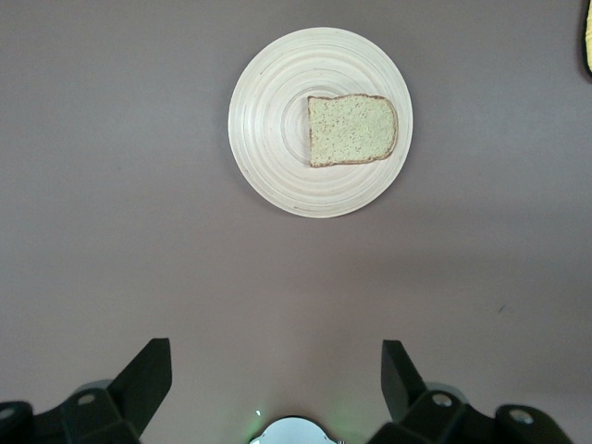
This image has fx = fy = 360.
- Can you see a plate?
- yes
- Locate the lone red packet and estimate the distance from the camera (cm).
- This image doesn't seem to have a lone red packet in it.
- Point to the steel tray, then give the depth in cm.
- There isn't a steel tray in this view.
